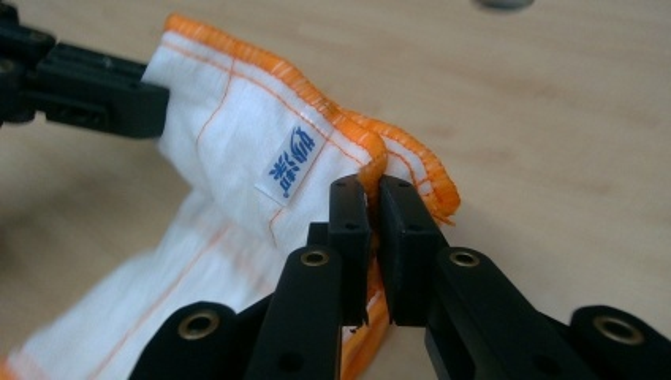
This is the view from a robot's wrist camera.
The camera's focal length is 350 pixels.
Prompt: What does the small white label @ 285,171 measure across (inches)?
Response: 0.4 in

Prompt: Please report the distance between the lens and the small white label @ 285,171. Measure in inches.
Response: 4.0 in

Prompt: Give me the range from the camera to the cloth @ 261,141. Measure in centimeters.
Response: 10.5 cm

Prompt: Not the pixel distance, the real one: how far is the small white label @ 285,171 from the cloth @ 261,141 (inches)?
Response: 0.5 in

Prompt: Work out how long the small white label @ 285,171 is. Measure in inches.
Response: 0.9 in

